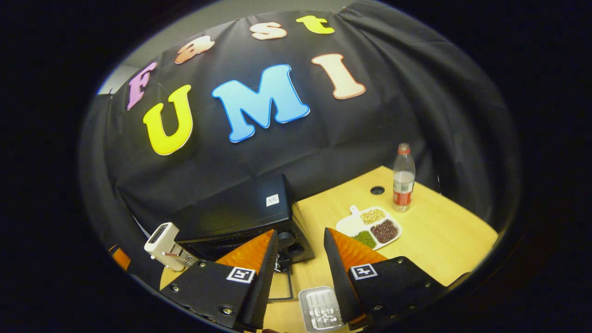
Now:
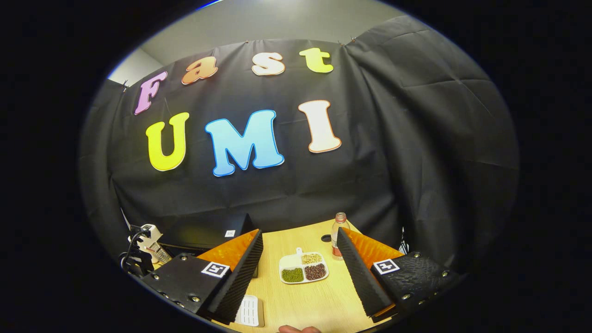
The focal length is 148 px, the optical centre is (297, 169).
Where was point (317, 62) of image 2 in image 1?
[317, 26]
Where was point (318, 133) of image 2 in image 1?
[339, 81]
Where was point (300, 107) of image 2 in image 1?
[314, 60]
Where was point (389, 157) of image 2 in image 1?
[412, 104]
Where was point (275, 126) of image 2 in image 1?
[292, 78]
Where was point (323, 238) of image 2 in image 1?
[372, 192]
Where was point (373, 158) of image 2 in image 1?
[399, 102]
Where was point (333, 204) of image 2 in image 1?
[370, 153]
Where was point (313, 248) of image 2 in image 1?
[367, 204]
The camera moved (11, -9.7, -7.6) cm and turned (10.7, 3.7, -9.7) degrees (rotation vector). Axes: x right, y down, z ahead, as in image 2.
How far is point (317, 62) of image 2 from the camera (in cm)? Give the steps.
Match in image 1: (317, 26)
Lens distortion: too large to triangulate
Estimated depth ≈ 70.3 cm
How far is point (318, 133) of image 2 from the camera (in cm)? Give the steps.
Match in image 1: (339, 81)
Lens distortion: too large to triangulate
Estimated depth ≈ 67.7 cm
